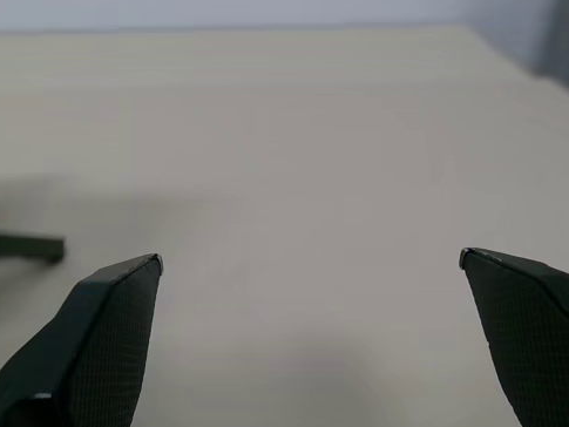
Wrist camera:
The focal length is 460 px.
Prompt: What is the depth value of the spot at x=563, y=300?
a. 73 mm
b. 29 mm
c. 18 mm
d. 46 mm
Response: a. 73 mm

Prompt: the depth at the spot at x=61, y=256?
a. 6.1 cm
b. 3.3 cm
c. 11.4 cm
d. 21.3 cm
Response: d. 21.3 cm

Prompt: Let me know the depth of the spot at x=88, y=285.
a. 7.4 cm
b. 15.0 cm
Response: a. 7.4 cm

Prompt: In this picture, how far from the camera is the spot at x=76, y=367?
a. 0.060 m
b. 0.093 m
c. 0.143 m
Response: a. 0.060 m

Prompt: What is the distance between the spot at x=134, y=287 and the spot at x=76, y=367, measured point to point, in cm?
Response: 2.4 cm

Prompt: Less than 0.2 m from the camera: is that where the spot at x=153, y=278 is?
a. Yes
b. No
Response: a. Yes

